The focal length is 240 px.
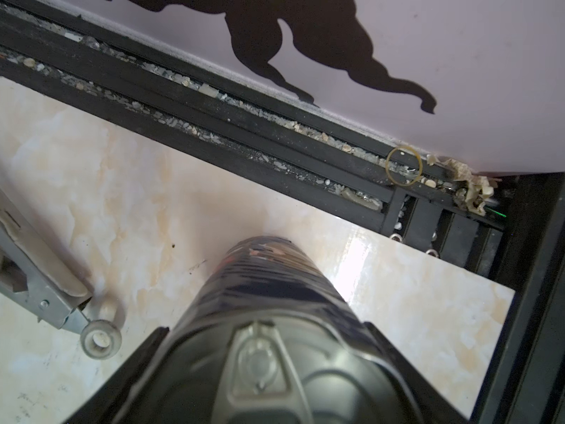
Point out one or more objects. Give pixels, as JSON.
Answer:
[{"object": "dark-labelled can", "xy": [265, 279]}]

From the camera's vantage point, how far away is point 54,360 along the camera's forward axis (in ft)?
0.50

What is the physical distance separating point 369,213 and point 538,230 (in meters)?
0.11

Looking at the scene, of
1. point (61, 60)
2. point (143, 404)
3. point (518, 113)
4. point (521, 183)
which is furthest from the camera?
point (521, 183)

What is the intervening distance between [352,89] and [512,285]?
0.17 metres

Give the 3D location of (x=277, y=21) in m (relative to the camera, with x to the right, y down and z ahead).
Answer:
(-0.003, -0.096, 0.124)

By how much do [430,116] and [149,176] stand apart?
0.622ft

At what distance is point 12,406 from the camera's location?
15.1 cm

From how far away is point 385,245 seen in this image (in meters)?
0.17

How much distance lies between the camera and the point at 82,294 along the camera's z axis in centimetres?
13.9

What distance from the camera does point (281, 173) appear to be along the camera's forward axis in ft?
0.57

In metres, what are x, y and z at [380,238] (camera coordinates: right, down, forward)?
(0.065, 0.016, 0.167)

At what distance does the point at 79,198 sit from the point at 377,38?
19.6 centimetres

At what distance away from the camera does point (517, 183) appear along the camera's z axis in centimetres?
19.6

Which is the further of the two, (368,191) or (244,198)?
(368,191)

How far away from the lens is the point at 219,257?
158 mm

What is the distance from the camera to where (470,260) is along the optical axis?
191mm
